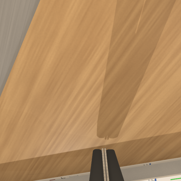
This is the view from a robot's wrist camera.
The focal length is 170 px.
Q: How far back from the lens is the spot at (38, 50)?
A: 0.089 meters.
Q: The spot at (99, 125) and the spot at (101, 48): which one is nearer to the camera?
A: The spot at (101, 48).
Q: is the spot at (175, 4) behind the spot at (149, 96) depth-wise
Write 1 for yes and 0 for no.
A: 0
